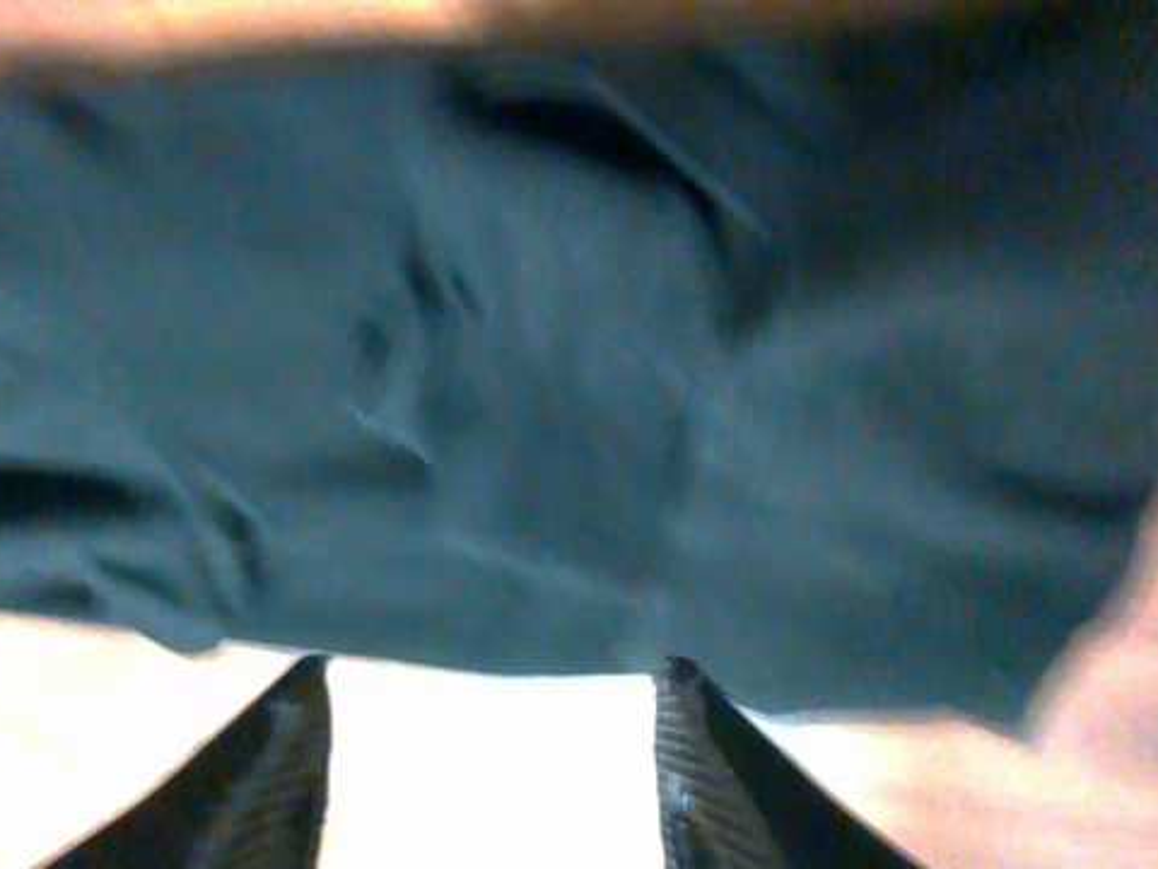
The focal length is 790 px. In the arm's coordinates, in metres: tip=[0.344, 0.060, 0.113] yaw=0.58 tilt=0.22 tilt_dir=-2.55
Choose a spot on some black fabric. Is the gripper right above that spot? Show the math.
Black fabric: at (558, 360)
Where the gripper would land: (600, 372)
Error right in the image ≈ -0.011 m
Error up in the image ≈ 0.003 m
Image right, in the arm's axes = (cos(yaw), sin(yaw)) = (cos(0.58), sin(0.58)) = (0.836, 0.548)
Image up, in the arm's axes = (-sin(yaw), cos(yaw)) = (-0.548, 0.836)
Move = error right × image right + error up × image up = -0.011 × (0.836, 0.548) + 0.003 × (-0.548, 0.836) = (-0.011, -0.004) m
New position = tip + move = (0.344, 0.060) + (-0.011, -0.004) = (0.333, 0.056) m
Length of the move = √((-0.011)² + (-0.004)²) = 0.012 m
Lined up (within 0.02 m)? 0.012 < 0.02, so yes
